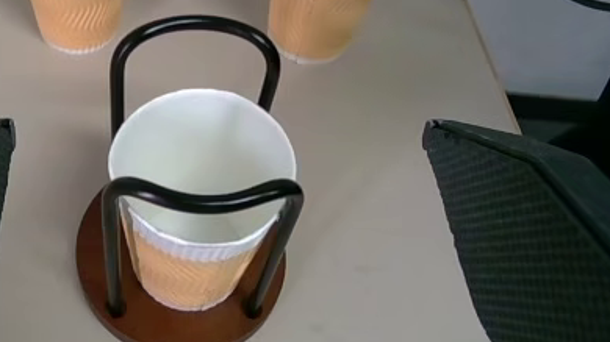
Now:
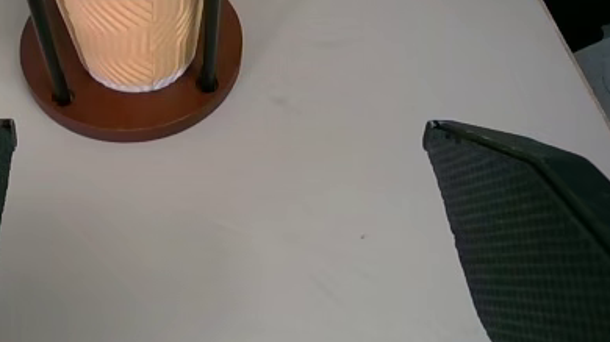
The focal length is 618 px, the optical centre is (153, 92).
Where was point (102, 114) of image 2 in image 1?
[152, 331]
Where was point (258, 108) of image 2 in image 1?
[296, 333]
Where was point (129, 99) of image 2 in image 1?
[176, 316]
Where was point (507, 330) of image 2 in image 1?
on the gripper
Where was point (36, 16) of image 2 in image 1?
[110, 260]
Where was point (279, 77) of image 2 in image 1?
[316, 300]
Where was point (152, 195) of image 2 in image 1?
out of view
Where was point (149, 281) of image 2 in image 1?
out of view
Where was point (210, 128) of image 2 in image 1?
out of view
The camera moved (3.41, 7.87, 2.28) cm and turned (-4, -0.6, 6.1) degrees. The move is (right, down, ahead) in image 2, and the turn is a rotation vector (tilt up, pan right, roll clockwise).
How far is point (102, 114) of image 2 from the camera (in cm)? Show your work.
In image 1: (152, 331)
Lens distortion: small
Without the rotation = (152, 331) rotated by (4, 0.6, -6.1) degrees = (181, 281)
Parallax in y = 281 - 114 = 167 px
Pixels from centre = 281 - 92 = 189 px
Depth = (focal length · move down - pixels from centre · move ahead) / parallax = (618 · 7.87 - 189 · 2.28) / 167 = (4863.66 - 430.92) / 167 = 4432.74 / 167 = 26.5 cm
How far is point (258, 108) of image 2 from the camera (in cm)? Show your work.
In image 1: (296, 333)
Lens distortion: small
Without the rotation = (296, 333) rotated by (4, 0.6, -6.1) degrees = (321, 269)
Parallax in y = 269 - 108 = 161 px
Pixels from centre = 269 - 92 = 177 px
Depth = (focal length · move down - pixels from centre · move ahead) / parallax = (618 · 7.87 - 177 · 2.28) / 161 = (4863.66 - 403.56) / 161 = 4460.1 / 161 = 27.7 cm
